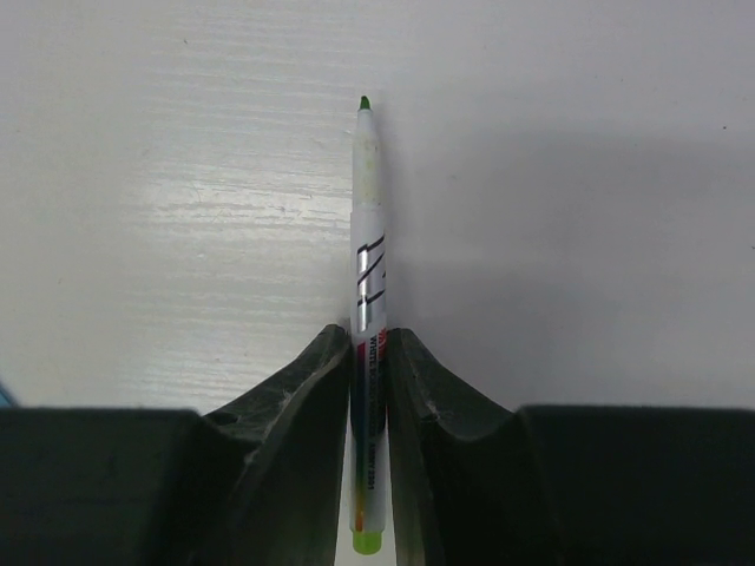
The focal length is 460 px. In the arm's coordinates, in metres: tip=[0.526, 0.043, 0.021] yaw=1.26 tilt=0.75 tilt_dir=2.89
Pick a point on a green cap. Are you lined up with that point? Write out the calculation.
Green cap: pixel (368, 543)
Spot straight below the gripper: (366, 337)
Gap right in the picture ≈ 0.003 m
Gap up in the picture ≈ -0.055 m
Picture right, in the arm's axes = (cos(yaw), sin(yaw)) = (cos(1.26), sin(1.26)) = (0.306, 0.952)
Picture up, in the arm's axes = (-sin(yaw), cos(yaw)) = (-0.952, 0.306)
Move = gap right × picture right + gap up × picture up = 0.003 × (0.306, 0.952) + (-0.055) × (-0.952, 0.306) = (0.053, -0.014) m
New position = tip + move = (0.526, 0.043) + (0.053, -0.014) = (0.579, 0.029) m
Length of the move = √(0.053² + (-0.014)²) = 0.055 m
Lined up (within 0.02 m)? 0.055 ≥ 0.02, so no
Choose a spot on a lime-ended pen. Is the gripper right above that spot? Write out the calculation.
Lime-ended pen: pixel (368, 221)
Spot straight below the gripper: (366, 337)
Gap right in the picture ≈ 0.002 m
Gap up in the picture ≈ 0.037 m
Picture right, in the arm's axes = (cos(yaw), sin(yaw)) = (cos(1.26), sin(1.26)) = (0.306, 0.952)
Picture up, in the arm's axes = (-sin(yaw), cos(yaw)) = (-0.952, 0.306)
Move = gap right × picture right + gap up × picture up = 0.002 × (0.306, 0.952) + 0.037 × (-0.952, 0.306) = (-0.035, 0.013) m
New position = tip + move = (0.526, 0.043) + (-0.035, 0.013) = (0.491, 0.056) m
Length of the move = √((-0.035)² + 0.013²) = 0.037 m
Lined up (within 0.02 m)? 0.037 ≥ 0.02, so no
